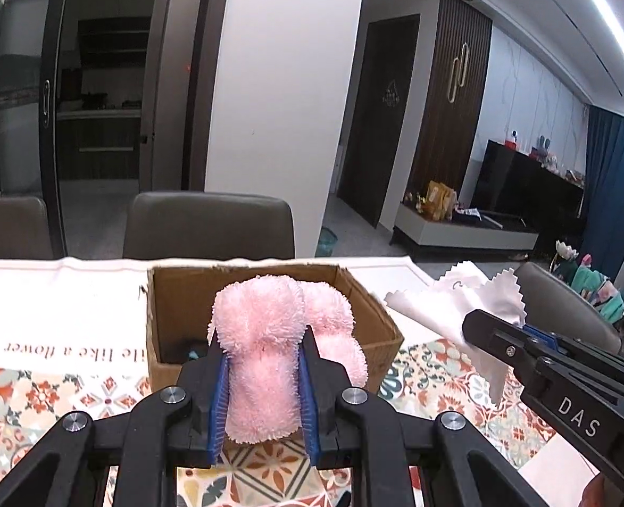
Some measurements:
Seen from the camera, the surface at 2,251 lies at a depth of 0.46 metres.
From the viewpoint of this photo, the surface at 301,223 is 1.61 metres away.
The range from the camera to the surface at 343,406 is 0.07 metres.
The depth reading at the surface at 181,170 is 1.40 metres.
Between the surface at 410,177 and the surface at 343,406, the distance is 2.79 metres.
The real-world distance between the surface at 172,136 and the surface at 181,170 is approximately 0.17 metres.
